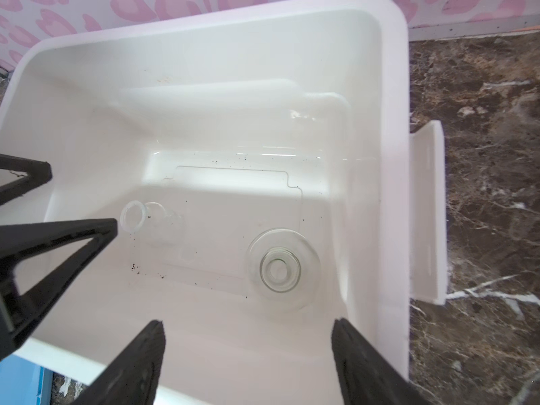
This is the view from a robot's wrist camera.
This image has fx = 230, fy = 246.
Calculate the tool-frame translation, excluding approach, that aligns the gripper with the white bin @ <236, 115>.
left: 0.8 cm; up: 5.6 cm

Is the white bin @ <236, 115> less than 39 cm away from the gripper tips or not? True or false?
true

